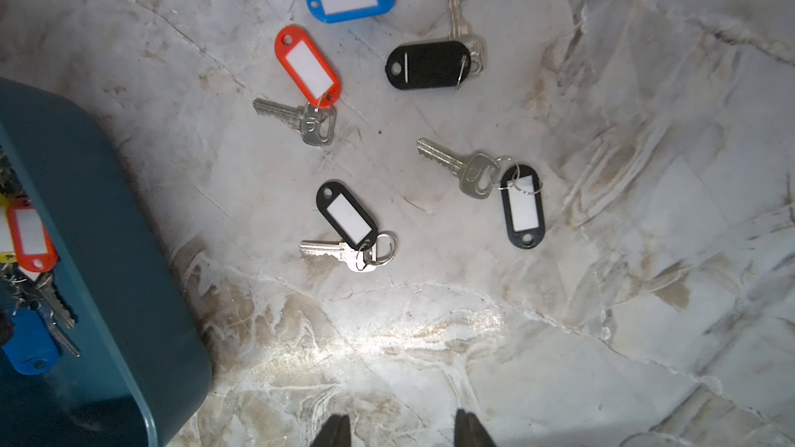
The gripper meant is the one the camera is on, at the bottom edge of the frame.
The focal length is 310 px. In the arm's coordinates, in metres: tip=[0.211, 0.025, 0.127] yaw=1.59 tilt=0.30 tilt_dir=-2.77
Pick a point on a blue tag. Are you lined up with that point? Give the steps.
Blue tag: pixel (341, 0)
Spot straight below the gripper: (424, 301)
Gap right in the image ≈ -0.047 m
Gap up in the image ≈ 0.163 m
Image right, in the arm's axes = (cos(yaw), sin(yaw)) = (cos(1.59), sin(1.59)) = (-0.019, 1.000)
Image up, in the arm's axes = (-sin(yaw), cos(yaw)) = (-1.000, -0.019)
Move = gap right * image right + gap up * image up = -0.047 * (-0.019, 1.000) + 0.163 * (-1.000, -0.019) = (-0.162, -0.050) m
Target = tip + move = (0.211, 0.025) + (-0.162, -0.050) = (0.049, -0.025) m
Length of the move = sqrt((-0.162)^2 + (-0.050)^2) = 0.170 m
Lined up (within 0.02 m)? 0.170 >= 0.02, so no
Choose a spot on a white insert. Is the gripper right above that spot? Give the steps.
White insert: pixel (313, 75)
Spot straight below the gripper: (424, 301)
Gap right in the image ≈ -0.068 m
Gap up in the image ≈ 0.132 m
Image right, in the arm's axes = (cos(yaw), sin(yaw)) = (cos(1.59), sin(1.59)) = (-0.019, 1.000)
Image up, in the arm's axes = (-sin(yaw), cos(yaw)) = (-1.000, -0.019)
Move = gap right * image right + gap up * image up = -0.068 * (-0.019, 1.000) + 0.132 * (-1.000, -0.019) = (-0.131, -0.071) m
Target = tip + move = (0.211, 0.025) + (-0.131, -0.071) = (0.080, -0.046) m
Length of the move = sqrt((-0.131)^2 + (-0.071)^2) = 0.149 m
Lined up (within 0.02 m)? 0.149 >= 0.02, so no
